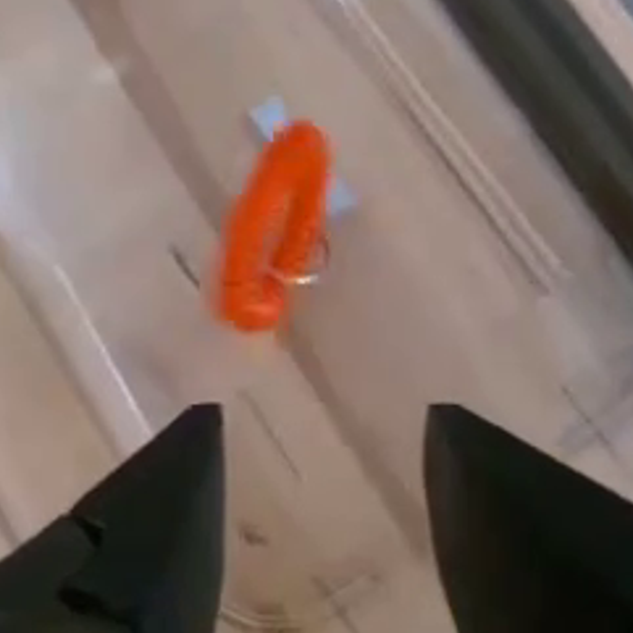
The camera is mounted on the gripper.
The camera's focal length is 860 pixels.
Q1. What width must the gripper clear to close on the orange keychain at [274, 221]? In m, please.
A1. Looks like 0.027 m.

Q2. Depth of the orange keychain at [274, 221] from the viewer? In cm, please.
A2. The camera is 22.6 cm from the orange keychain at [274, 221].

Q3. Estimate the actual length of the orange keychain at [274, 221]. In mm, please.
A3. Probably 57 mm.

